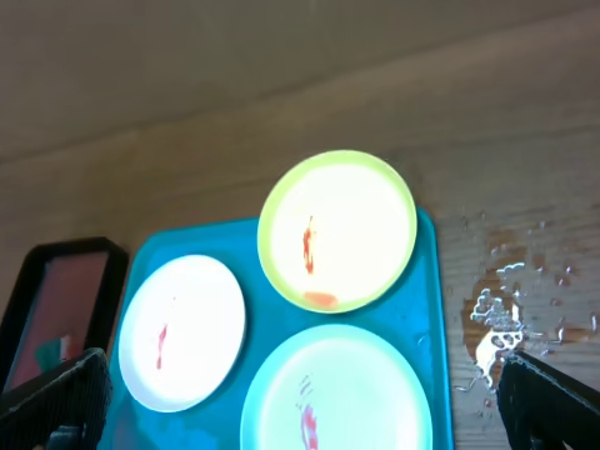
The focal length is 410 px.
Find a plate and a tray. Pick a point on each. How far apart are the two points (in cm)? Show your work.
Plate: pixel (183, 329), depth ≈ 51.4 cm
Tray: pixel (404, 318), depth ≈ 41.2 cm
Offset across the image ≈ 25.8 cm
Depth offset = 51.4 − 41.2 = 10.2 cm
Total distance = √(offset across the image² + depth offset²) = √(25.8² + 10.2²) = 27.7 cm
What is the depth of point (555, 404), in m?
0.074
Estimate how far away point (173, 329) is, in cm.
52.0
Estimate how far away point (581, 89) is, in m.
0.442
